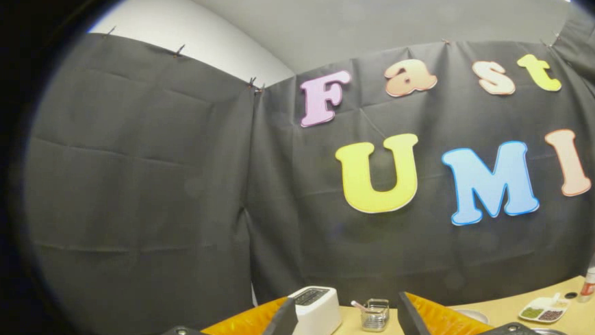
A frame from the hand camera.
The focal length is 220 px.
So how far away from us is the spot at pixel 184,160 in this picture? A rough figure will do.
95 centimeters
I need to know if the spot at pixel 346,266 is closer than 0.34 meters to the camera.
no
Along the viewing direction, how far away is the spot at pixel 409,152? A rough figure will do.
77 centimeters
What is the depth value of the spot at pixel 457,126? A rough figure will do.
69 centimeters
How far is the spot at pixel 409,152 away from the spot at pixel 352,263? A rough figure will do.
56 centimeters
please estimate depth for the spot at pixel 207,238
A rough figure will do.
90 centimeters
